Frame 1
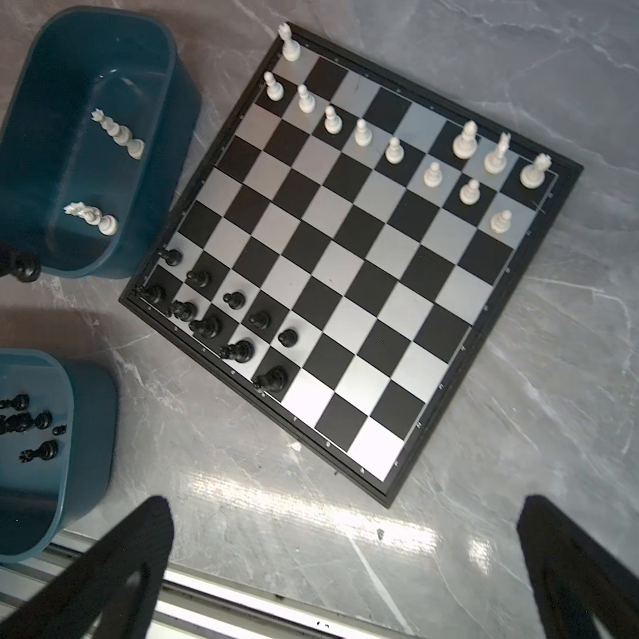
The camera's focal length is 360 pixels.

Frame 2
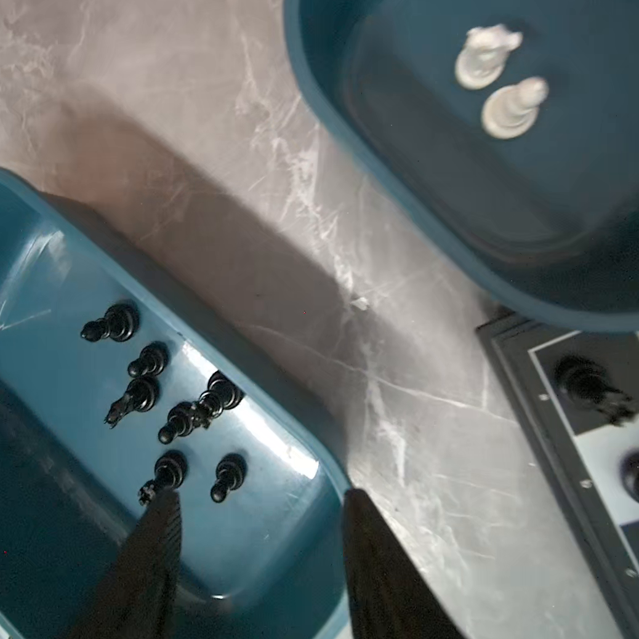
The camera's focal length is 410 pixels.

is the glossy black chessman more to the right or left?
Left.
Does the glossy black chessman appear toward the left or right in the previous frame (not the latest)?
Left.
